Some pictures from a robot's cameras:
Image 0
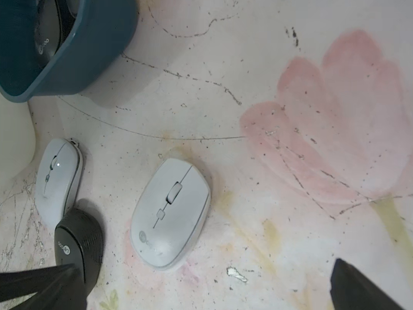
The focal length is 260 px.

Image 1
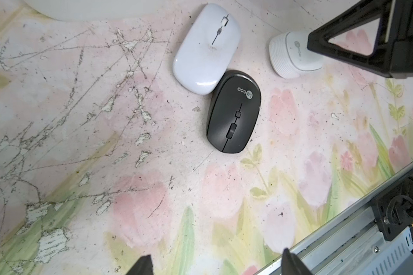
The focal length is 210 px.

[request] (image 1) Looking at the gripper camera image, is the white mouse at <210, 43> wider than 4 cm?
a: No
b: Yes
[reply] b
